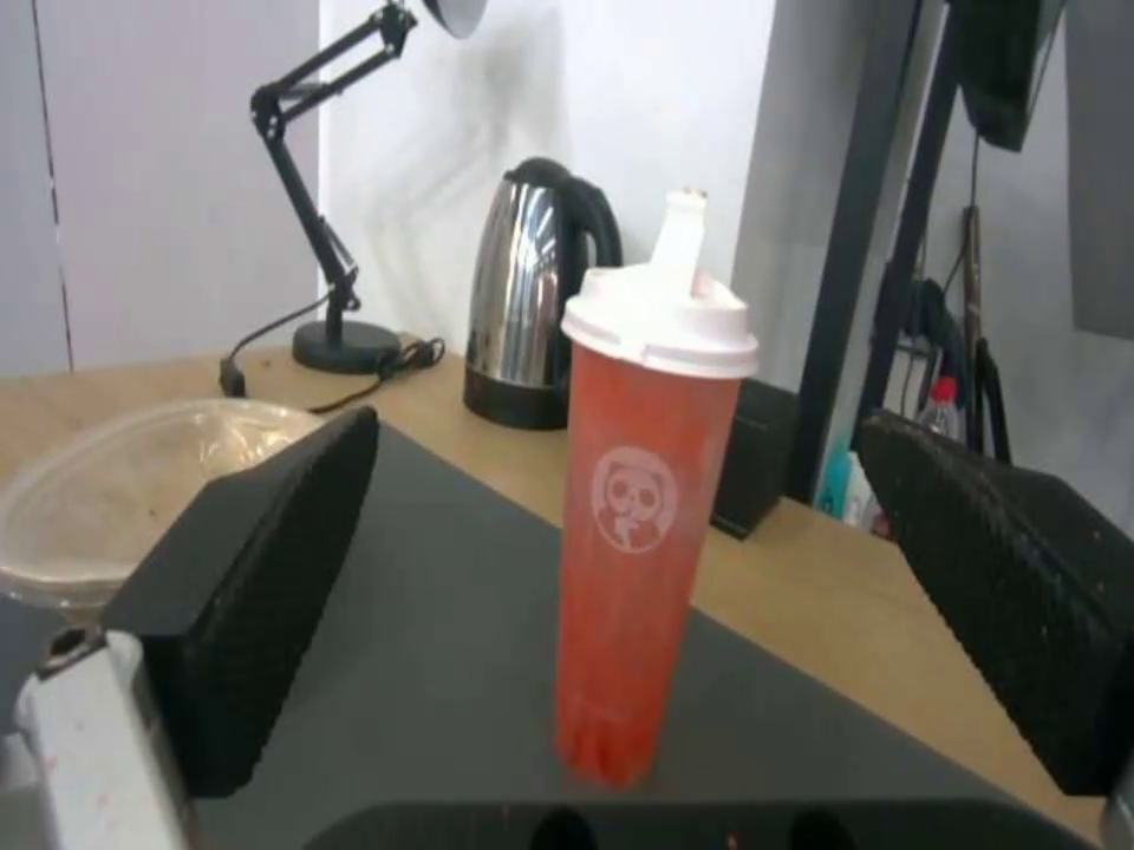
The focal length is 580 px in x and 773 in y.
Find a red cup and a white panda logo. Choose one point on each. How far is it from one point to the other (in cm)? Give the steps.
Red cup: pixel (647, 432), depth ≈ 23.8 cm
White panda logo: pixel (632, 485), depth ≈ 24.6 cm
Gap across the image ≈ 1.8 cm
Depth gap = 24.6 - 23.8 = 0.8 cm
Distance = sqrt(gap across the image^2 + depth gap^2) = sqrt(1.8^2 + 0.8^2) = 2.0 cm
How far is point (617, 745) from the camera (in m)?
0.285
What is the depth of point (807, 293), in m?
0.856
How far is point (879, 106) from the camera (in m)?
0.668
